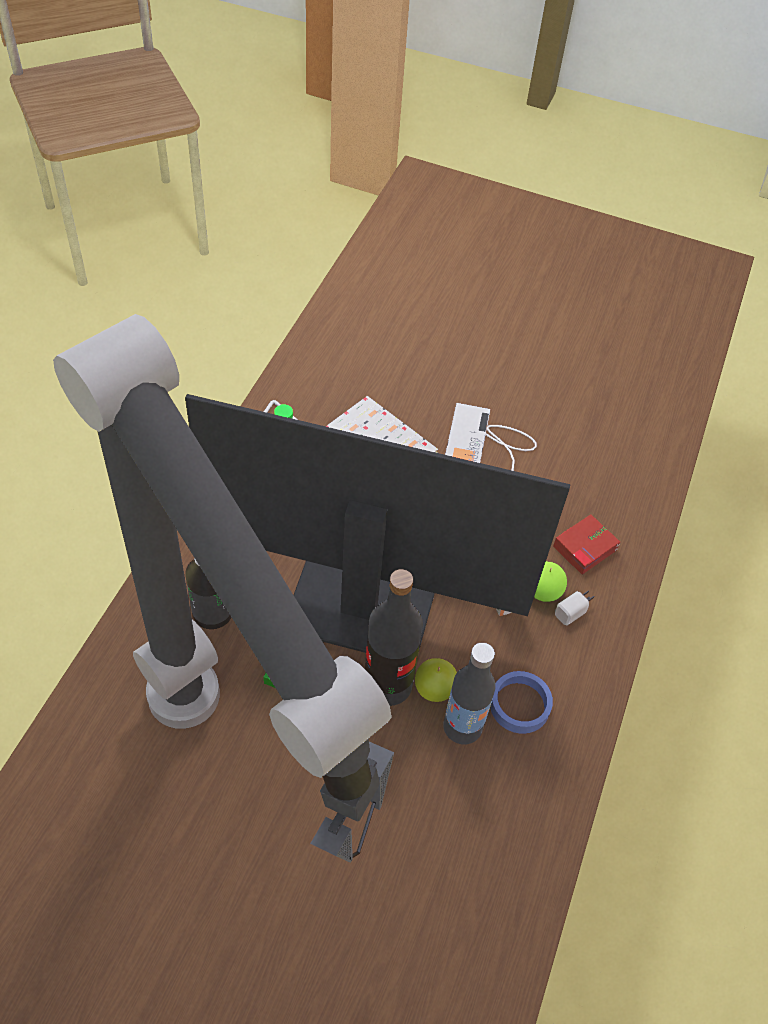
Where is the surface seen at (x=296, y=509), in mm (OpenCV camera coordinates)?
(-128, -4, 1538)

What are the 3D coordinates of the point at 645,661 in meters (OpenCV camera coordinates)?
(0.620, 0.354, 2.492)

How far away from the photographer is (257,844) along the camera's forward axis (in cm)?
147.0

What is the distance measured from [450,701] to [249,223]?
225.0cm

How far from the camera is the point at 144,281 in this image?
3.16m

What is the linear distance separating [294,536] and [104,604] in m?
1.06

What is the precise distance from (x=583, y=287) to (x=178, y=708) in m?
1.23

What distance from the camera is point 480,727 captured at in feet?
5.07

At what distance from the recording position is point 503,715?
5.189ft

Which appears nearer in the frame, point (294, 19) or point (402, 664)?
point (402, 664)

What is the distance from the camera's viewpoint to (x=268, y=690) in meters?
1.61

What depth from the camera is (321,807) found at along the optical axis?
1.51 metres

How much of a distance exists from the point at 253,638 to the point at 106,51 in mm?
3514

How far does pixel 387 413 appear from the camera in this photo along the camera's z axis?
6.375 feet

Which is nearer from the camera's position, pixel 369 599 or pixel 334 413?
pixel 369 599

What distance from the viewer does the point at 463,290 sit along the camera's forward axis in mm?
2167

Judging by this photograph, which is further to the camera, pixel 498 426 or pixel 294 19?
pixel 294 19
